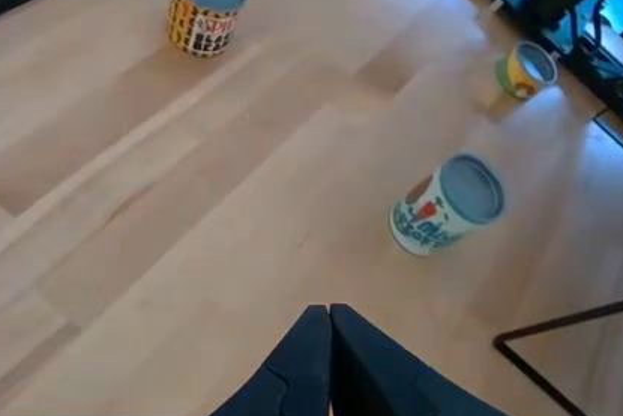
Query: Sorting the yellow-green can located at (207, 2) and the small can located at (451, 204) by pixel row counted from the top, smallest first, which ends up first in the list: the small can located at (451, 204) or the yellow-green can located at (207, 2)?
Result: the yellow-green can
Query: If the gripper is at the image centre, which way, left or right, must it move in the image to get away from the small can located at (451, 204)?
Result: left
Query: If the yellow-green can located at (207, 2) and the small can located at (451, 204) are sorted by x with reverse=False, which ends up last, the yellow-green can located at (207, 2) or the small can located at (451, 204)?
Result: the small can
